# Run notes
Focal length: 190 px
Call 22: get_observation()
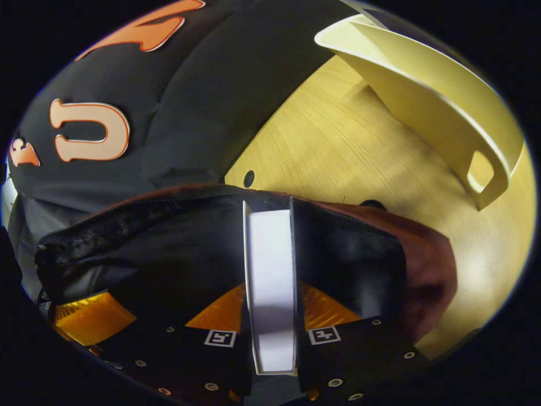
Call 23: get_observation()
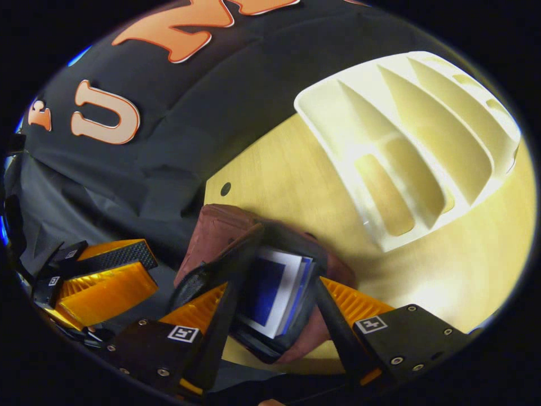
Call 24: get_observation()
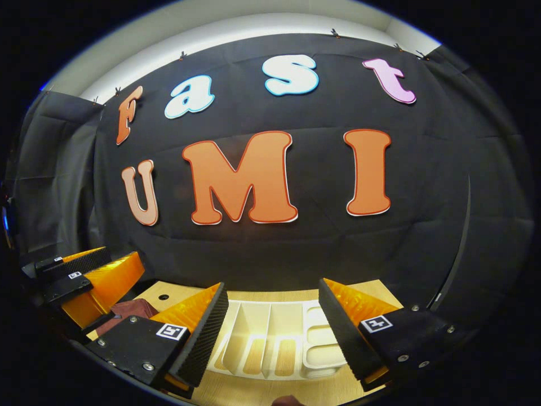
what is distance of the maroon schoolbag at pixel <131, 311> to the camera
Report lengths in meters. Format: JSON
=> {"result_m": 0.358}
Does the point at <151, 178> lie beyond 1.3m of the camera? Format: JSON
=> {"result": false}
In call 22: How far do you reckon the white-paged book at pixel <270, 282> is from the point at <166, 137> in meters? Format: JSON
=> {"result_m": 0.488}
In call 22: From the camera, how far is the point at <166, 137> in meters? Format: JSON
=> {"result_m": 0.406}
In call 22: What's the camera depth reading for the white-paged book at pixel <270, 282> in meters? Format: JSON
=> {"result_m": 0.113}
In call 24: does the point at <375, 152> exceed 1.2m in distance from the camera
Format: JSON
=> {"result": false}
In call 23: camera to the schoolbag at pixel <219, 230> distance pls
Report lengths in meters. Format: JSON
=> {"result_m": 0.341}
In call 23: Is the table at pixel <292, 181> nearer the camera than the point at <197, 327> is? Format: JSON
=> {"result": false}
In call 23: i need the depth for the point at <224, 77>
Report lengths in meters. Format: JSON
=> {"result_m": 0.309}
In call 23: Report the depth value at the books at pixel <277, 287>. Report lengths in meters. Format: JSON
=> {"result_m": 0.263}
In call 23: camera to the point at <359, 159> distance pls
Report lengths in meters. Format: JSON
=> {"result_m": 0.290}
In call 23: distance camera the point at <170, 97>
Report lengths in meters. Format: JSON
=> {"result_m": 0.321}
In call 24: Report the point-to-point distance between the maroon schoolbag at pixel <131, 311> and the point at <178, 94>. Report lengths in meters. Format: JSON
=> {"result_m": 0.971}
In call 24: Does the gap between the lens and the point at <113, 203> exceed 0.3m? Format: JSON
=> {"result": true}
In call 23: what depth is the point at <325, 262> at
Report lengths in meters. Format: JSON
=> {"result_m": 0.241}
